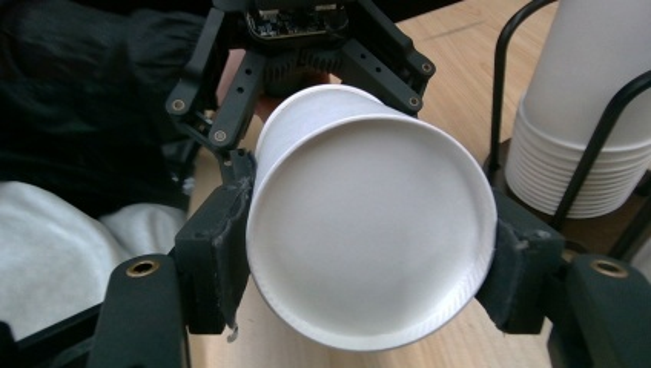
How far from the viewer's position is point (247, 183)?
0.090 metres

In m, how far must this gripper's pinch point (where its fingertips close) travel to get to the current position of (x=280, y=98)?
0.111

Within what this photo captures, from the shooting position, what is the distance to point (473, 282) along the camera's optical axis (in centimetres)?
7.6

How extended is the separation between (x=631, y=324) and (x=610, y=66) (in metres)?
0.151

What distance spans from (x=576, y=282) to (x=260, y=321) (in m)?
0.222

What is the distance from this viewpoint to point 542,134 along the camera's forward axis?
195 millimetres

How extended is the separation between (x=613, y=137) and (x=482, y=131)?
14.2cm

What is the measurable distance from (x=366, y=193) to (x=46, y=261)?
27.9cm

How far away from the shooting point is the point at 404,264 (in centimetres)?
7.7

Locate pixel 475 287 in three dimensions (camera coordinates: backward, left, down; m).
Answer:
(-0.076, -0.034, 0.024)

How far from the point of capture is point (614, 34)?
0.145m

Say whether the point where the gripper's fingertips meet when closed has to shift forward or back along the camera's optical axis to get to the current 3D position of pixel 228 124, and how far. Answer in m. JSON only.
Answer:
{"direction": "forward", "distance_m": 0.037}

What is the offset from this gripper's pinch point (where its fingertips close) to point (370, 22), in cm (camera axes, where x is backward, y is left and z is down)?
(-5.3, -1.4, -8.7)

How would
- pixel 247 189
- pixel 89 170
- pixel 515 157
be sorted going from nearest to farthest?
pixel 247 189
pixel 515 157
pixel 89 170

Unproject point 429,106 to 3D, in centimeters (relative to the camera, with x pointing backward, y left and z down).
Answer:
(-35.2, -11.0, -8.2)

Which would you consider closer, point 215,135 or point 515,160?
point 215,135

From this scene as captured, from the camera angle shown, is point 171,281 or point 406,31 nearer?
point 171,281

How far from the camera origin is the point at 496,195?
0.086 m

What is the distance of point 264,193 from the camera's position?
7.2 centimetres

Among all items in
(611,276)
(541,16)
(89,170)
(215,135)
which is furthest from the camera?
(541,16)

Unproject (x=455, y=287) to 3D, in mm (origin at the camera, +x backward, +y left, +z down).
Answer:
(-78, -31, 24)

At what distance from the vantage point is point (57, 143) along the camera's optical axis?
303mm

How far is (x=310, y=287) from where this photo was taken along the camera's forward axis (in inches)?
3.03

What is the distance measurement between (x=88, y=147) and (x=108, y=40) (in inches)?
4.66

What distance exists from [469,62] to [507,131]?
0.407ft

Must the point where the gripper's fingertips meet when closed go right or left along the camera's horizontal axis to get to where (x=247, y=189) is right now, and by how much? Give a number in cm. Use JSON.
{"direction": "left", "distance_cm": 2.9}

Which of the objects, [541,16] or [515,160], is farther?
[541,16]
